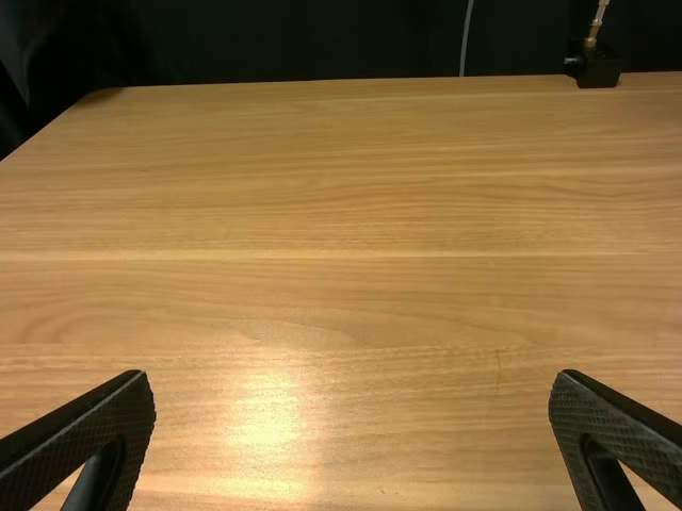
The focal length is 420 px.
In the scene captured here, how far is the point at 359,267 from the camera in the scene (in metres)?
0.303

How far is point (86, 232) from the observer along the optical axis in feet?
1.153

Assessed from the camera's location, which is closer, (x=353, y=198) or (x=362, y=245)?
(x=362, y=245)

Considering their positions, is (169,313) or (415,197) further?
(415,197)

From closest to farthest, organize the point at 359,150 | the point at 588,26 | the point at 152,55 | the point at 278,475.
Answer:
the point at 278,475 → the point at 359,150 → the point at 588,26 → the point at 152,55

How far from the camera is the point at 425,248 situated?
0.314 meters

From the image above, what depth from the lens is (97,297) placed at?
0.966 feet

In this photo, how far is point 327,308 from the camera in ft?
0.908

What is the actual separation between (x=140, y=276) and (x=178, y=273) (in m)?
0.029

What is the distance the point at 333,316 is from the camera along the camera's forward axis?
0.889 feet

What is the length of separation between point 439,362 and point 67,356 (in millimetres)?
229

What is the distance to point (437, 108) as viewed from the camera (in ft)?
1.615

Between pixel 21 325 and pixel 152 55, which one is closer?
pixel 21 325

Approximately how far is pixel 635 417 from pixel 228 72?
66.1 cm

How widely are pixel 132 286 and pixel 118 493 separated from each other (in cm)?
25.9

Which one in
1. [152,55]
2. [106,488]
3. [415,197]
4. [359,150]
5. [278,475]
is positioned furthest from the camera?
[152,55]

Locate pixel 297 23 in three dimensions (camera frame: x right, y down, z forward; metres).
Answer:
(-0.063, -0.312, 0.562)

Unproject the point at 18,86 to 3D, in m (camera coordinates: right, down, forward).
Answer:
(-0.423, -0.217, 0.535)

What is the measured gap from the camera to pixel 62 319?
280mm

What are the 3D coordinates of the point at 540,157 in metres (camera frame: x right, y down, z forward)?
(0.190, -0.094, 0.402)

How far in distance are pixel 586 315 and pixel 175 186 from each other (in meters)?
0.356

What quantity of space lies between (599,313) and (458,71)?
0.431 meters

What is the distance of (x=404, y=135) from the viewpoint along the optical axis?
44.5 cm
